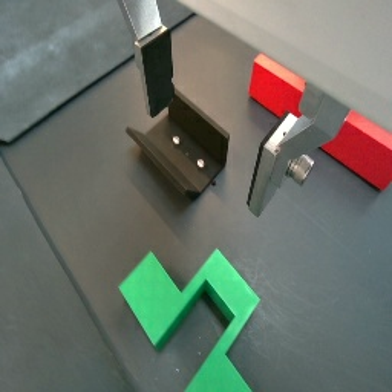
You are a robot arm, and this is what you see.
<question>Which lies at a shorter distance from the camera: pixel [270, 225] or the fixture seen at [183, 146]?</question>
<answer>pixel [270, 225]</answer>
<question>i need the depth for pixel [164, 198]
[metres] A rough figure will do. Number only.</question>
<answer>0.33</answer>
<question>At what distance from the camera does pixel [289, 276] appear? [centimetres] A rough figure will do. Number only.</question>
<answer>29</answer>
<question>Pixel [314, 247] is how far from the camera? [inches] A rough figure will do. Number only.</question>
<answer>12</answer>
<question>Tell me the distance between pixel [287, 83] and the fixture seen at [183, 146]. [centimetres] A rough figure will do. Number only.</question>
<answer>17</answer>
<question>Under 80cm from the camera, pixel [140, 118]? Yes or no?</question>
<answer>Yes</answer>
